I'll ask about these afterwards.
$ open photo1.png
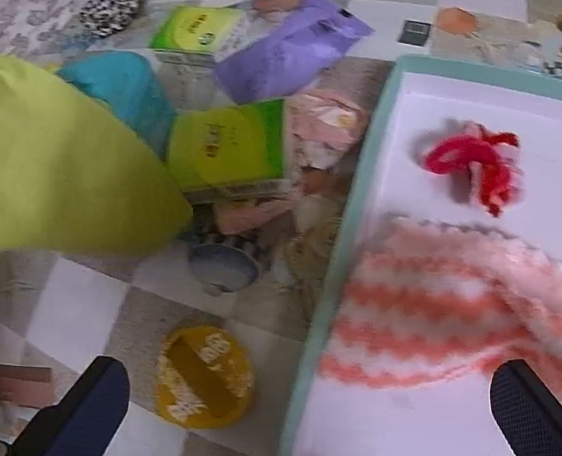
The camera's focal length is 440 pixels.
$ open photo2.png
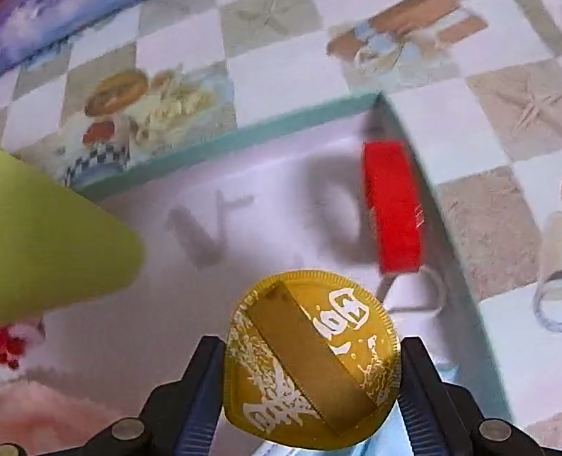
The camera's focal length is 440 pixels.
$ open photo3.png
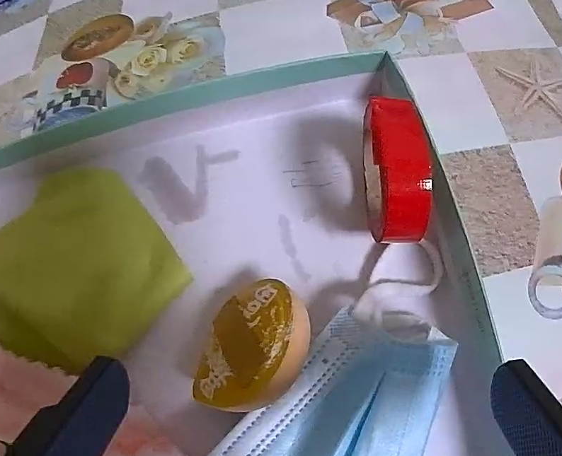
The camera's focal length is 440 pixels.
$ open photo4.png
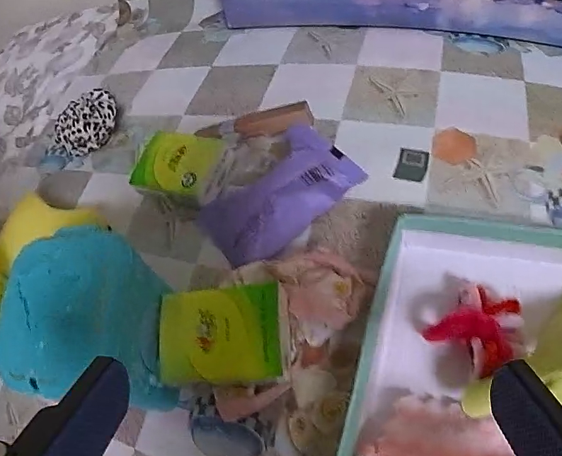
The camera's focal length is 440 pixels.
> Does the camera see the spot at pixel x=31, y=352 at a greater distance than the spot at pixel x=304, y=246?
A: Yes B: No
B: No
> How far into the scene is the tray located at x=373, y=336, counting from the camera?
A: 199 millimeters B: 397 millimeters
A: 199 millimeters
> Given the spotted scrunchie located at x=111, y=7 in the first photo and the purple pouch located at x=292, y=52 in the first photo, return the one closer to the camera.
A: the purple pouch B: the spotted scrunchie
A: the purple pouch
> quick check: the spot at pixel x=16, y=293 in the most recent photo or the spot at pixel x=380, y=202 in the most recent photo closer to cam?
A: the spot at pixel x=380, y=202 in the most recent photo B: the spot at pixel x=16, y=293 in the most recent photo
B: the spot at pixel x=16, y=293 in the most recent photo
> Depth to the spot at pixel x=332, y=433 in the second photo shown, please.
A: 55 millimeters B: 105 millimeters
B: 105 millimeters
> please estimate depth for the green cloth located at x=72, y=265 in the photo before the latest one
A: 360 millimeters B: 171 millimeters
B: 171 millimeters
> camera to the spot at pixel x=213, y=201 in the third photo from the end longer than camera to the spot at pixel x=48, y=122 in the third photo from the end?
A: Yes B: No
B: No
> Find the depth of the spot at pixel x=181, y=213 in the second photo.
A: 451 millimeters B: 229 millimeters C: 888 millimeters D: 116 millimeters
B: 229 millimeters
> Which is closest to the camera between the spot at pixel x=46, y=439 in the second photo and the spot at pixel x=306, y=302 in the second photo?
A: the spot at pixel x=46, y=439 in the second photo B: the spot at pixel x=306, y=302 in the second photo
B: the spot at pixel x=306, y=302 in the second photo
